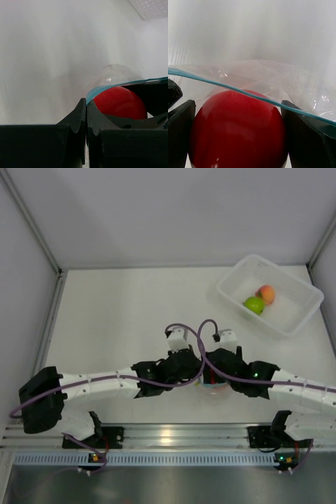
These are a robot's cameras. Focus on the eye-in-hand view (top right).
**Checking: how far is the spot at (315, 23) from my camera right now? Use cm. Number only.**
23.6

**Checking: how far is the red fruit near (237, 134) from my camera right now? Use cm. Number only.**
10.6

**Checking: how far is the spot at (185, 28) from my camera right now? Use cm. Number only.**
24.2

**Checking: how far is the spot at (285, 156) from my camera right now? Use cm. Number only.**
11.9

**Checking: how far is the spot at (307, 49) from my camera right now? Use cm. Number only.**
23.9

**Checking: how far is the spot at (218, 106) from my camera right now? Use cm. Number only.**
11.9

